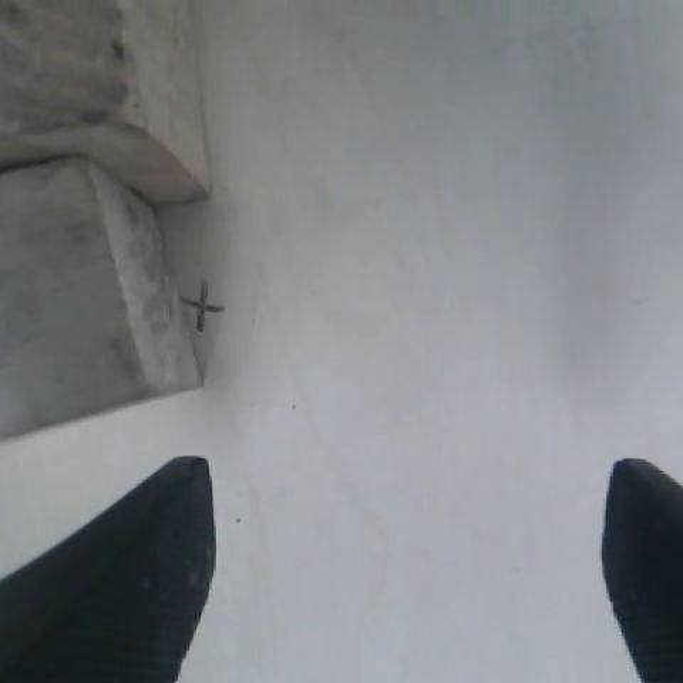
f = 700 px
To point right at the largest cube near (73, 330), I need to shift 4.9 cm to the left and 3.3 cm up.
